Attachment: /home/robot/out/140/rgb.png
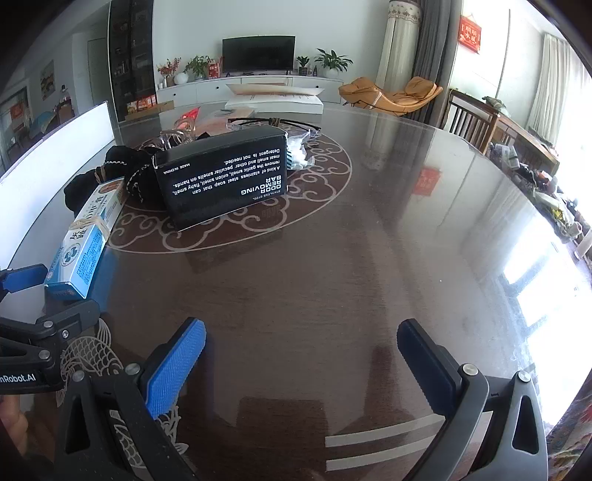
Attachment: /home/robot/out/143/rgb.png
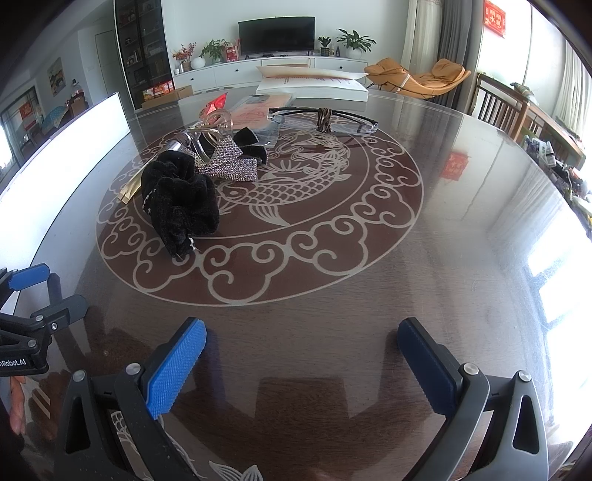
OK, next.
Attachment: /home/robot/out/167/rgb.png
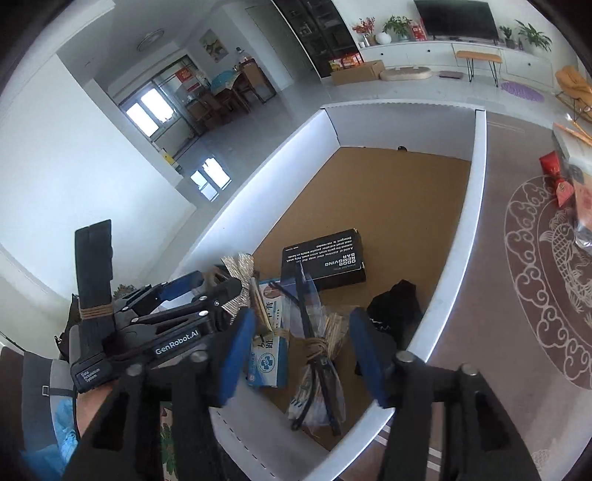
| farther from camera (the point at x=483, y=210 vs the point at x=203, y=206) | The point at x=203, y=206. |
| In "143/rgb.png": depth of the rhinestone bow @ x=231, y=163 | 178 mm. |
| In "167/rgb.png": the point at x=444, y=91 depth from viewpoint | 1321 mm. |
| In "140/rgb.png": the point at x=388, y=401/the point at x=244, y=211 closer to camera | The point at x=388, y=401. |
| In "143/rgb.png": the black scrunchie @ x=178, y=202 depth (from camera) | 141 mm. |
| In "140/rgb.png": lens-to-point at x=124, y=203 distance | 189 mm. |
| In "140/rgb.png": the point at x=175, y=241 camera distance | 159 mm. |
